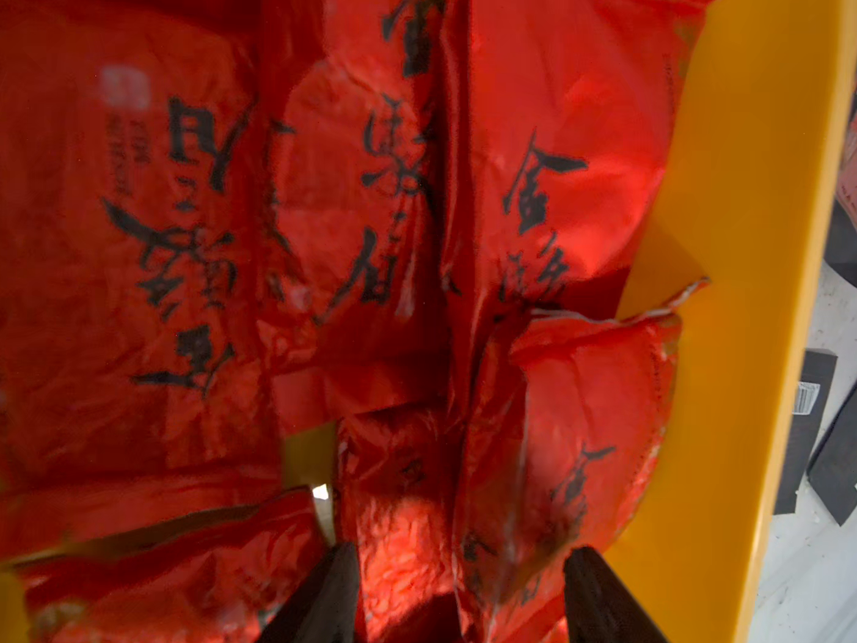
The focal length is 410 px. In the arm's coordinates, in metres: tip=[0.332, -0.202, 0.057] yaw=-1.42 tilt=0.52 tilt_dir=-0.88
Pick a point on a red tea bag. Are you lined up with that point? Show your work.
Red tea bag: pixel (397, 447)
Going straight down, the gripper lands at: (467, 569)
Offset right in the image ≈ -0.012 m
Offset up in the image ≈ 0.027 m
Image right, in the arm's axes = (cos(yaw), sin(yaw)) = (cos(-1.42), sin(-1.42)) = (0.150, -0.989)
Image up, in the arm's axes = (-sin(yaw), cos(yaw)) = (0.989, 0.150)
Move = offset right * image right + offset up * image up = -0.012 * (0.150, -0.989) + 0.027 * (0.989, 0.150) = (0.025, 0.016) m
New position = tip + move = (0.332, -0.202) + (0.025, 0.016) = (0.357, -0.186) m
Length of the move = sqrt(0.025^2 + 0.016^2) = 0.030 m
Lined up (within 0.02 m)? 0.030 >= 0.02, so no
